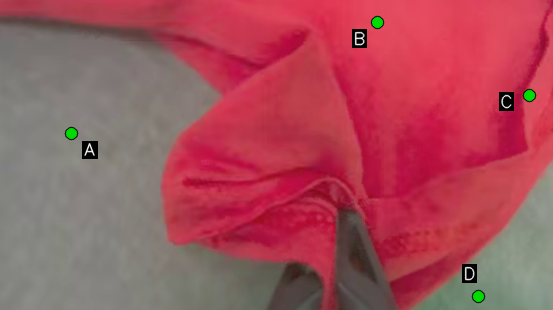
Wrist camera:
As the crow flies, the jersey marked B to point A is 10.7 cm.
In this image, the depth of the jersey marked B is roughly 14.2 cm.
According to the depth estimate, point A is 13.0 cm from the camera.
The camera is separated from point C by 12.5 cm.
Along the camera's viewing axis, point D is 11.3 cm out.
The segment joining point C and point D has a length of 6.8 cm.
